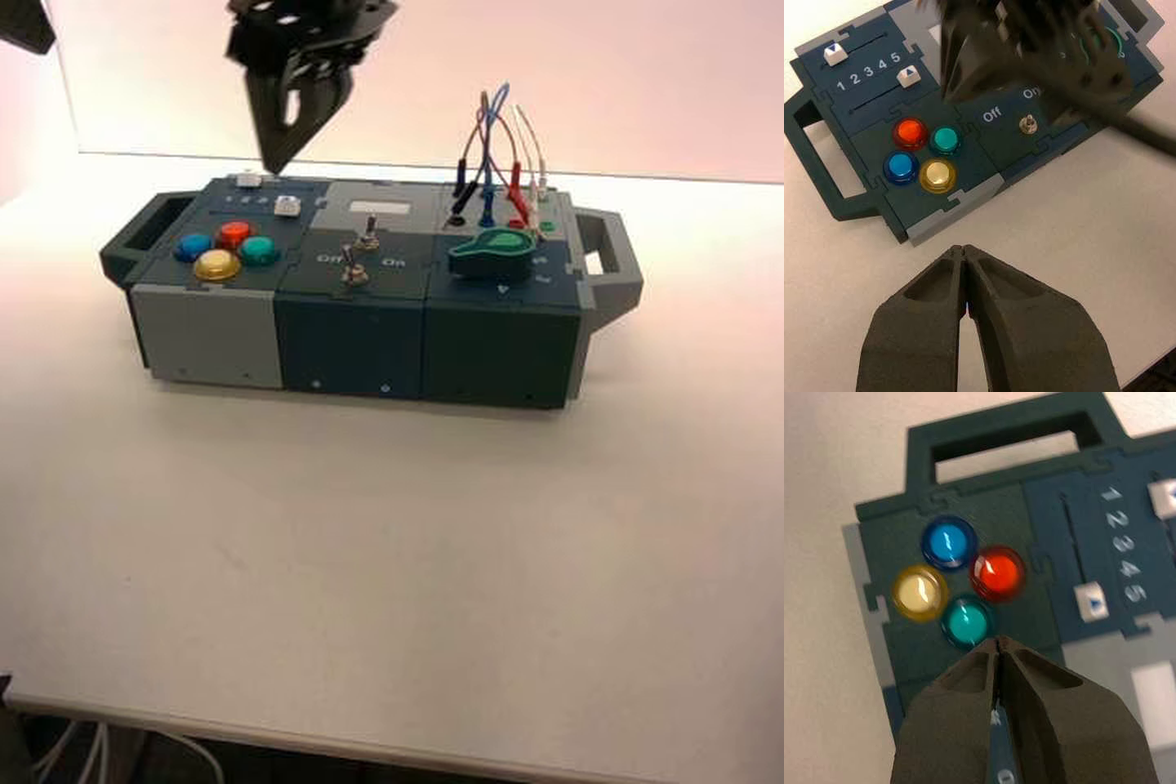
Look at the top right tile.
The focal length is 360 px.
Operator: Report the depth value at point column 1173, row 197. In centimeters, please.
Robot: 45.2
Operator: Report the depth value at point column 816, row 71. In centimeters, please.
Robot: 32.5
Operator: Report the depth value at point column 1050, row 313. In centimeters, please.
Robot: 8.5
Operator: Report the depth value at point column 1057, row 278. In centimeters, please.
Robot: 40.8
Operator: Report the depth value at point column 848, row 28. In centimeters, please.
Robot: 34.1
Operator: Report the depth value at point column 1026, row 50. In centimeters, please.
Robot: 19.0
